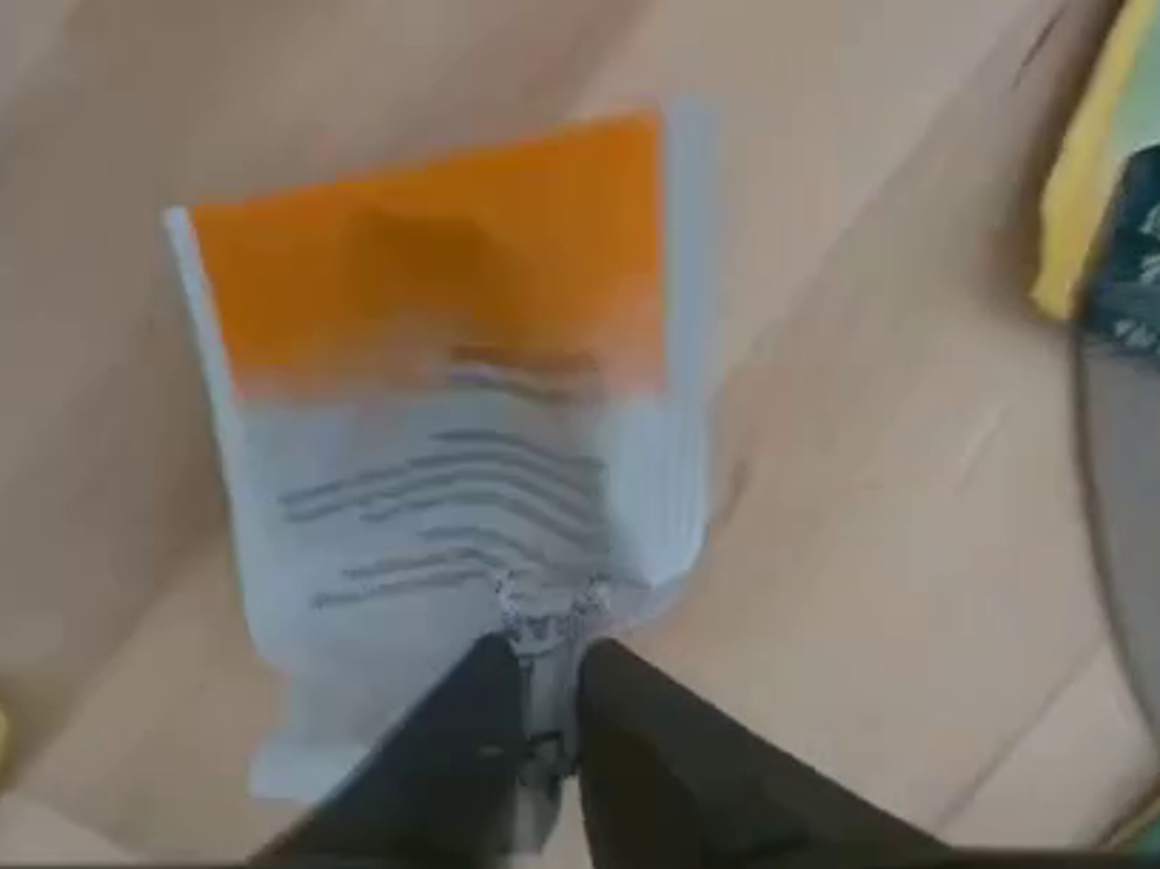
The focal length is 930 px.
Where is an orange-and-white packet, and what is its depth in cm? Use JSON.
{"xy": [451, 309], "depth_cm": 11.0}
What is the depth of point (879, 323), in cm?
13.8
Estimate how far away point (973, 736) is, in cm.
16.5
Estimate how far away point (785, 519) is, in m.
0.143
